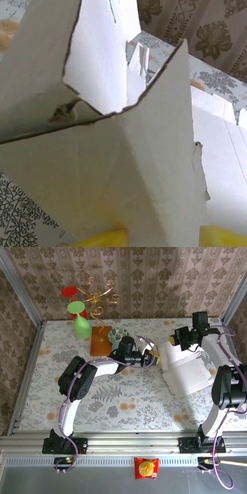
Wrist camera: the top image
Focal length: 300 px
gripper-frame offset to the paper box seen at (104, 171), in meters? 0.014 m to the left, then 0.034 m up, then 0.012 m back.
